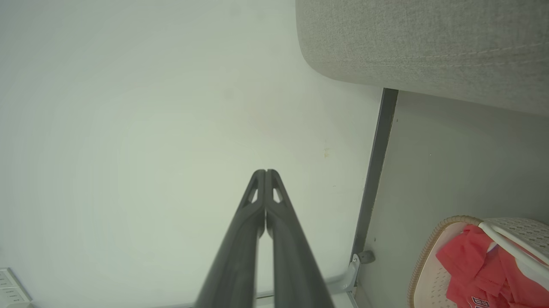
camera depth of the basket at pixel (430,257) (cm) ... 40.8
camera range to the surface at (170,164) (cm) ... 60.7
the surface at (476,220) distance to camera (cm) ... 31.0
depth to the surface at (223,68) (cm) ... 51.8
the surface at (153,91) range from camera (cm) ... 51.3
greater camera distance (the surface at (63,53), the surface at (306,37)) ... surface at (63,53)
